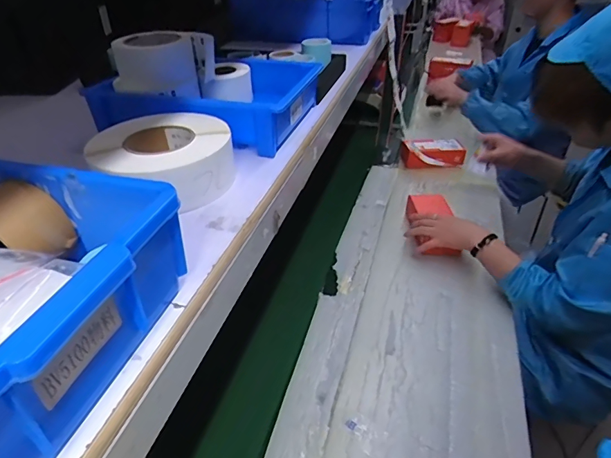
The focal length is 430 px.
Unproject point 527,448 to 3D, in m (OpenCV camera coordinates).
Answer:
(0.354, 0.352, 0.711)

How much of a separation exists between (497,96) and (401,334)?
1423 mm

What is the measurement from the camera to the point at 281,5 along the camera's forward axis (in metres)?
1.015

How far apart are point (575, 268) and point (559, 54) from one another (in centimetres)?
41.0

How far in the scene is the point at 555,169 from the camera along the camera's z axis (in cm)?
133.0

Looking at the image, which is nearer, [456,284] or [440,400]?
[440,400]

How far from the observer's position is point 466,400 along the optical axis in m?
0.744

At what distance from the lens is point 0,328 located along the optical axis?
9.28 inches

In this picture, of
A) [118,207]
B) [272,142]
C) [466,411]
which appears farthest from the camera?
[466,411]

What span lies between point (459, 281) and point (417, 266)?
0.110 metres

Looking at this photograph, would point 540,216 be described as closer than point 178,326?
No

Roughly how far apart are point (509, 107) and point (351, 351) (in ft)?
3.967

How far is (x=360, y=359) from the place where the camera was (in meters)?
0.825

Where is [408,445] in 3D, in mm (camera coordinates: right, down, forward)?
(158, 335, 676)

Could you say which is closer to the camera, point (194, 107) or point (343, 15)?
point (194, 107)

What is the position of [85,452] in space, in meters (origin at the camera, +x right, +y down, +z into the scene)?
(-0.133, 0.134, 0.253)

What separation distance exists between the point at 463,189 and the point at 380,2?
0.603 m

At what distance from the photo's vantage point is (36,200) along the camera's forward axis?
0.336 meters

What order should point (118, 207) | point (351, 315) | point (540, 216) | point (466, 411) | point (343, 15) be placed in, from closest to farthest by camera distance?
point (118, 207) → point (466, 411) → point (351, 315) → point (343, 15) → point (540, 216)

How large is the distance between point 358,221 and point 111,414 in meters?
0.958

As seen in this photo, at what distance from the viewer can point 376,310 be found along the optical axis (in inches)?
35.74

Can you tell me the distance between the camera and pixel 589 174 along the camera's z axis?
1043mm

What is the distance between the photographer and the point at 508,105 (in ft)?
5.302
